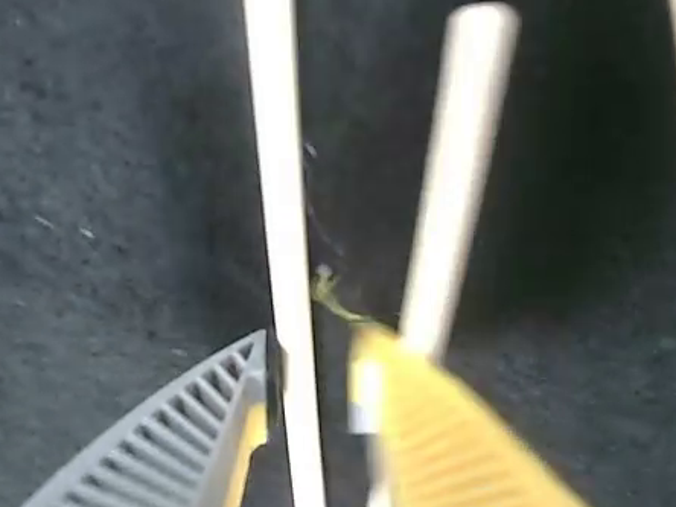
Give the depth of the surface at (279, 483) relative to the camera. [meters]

It's about 0.137 meters away.

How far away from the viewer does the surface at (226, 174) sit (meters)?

It's 0.105 meters away.

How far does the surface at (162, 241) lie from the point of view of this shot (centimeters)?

It's about 10.9 centimeters away.

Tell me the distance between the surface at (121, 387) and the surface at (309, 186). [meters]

The distance is about 0.051 meters.

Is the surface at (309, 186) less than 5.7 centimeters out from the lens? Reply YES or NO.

NO

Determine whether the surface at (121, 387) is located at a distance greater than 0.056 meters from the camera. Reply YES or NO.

YES

